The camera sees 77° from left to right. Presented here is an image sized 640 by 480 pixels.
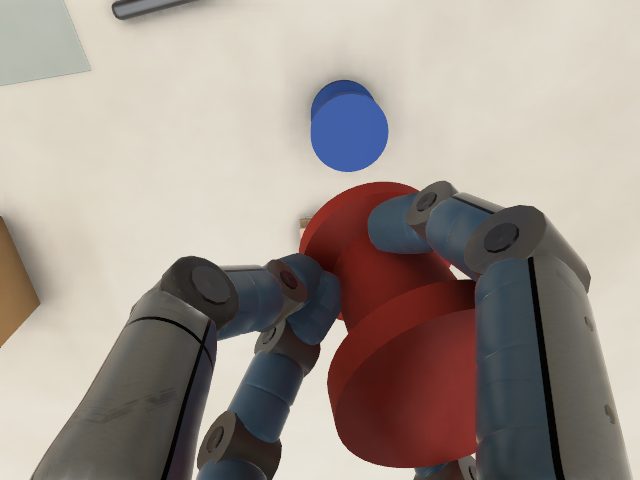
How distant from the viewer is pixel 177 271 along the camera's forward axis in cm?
7.1

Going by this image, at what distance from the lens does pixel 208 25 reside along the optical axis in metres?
0.290

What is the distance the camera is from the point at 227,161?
1.114ft

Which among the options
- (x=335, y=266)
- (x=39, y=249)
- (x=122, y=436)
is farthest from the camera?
(x=39, y=249)

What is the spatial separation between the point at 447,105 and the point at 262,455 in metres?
0.298

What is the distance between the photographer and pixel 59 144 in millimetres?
330

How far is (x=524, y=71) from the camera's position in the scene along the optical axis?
30.9cm

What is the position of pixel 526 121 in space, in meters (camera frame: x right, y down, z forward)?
(0.168, -0.096, 0.328)

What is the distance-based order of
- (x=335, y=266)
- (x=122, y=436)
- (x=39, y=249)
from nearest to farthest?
(x=122, y=436) < (x=335, y=266) < (x=39, y=249)

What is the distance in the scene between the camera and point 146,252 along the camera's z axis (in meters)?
0.382

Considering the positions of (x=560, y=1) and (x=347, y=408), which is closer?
(x=347, y=408)

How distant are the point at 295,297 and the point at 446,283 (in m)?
0.036

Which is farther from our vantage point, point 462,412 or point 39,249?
point 39,249

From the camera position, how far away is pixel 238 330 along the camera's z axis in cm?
8.4

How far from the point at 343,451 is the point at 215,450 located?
19.97 inches

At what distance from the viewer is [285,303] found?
9.6cm

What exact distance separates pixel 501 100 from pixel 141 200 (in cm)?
31.2

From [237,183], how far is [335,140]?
115mm

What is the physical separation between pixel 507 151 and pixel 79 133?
1.156ft

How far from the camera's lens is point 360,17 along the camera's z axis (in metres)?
0.289

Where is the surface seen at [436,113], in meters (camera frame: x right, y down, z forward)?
(0.093, -0.101, 0.323)

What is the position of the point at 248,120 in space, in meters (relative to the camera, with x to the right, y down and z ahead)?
(-0.057, -0.096, 0.323)

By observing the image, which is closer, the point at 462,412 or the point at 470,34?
the point at 462,412
